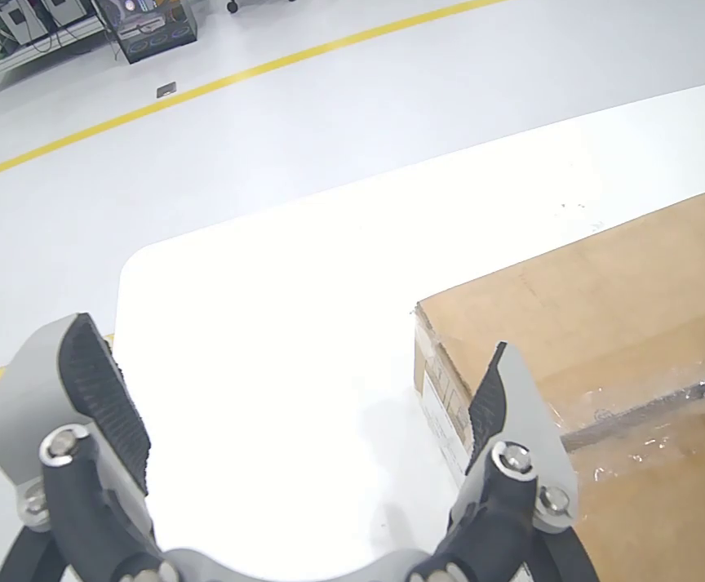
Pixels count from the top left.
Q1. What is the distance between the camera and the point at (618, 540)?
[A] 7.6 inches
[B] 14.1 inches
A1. [A]

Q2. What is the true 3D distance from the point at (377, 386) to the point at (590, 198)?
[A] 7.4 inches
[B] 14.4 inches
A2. [B]

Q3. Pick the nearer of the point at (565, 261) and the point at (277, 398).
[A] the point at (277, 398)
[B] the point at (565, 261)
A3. [B]

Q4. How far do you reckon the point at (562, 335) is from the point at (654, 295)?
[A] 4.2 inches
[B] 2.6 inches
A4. [B]

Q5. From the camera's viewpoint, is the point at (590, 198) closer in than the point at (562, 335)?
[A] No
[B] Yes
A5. [A]

